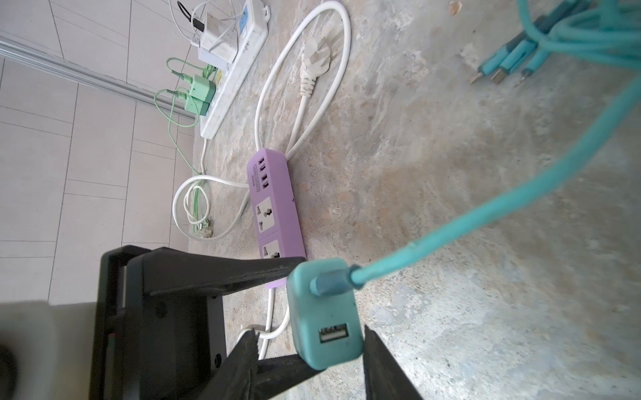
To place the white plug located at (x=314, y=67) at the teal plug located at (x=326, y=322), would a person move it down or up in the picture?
Down.
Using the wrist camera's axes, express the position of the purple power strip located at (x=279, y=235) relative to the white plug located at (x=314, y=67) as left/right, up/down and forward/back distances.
Left by 1.6 inches / down by 7.0 inches / back by 0.0 inches.
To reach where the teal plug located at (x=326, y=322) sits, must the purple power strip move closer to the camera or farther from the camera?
Closer.
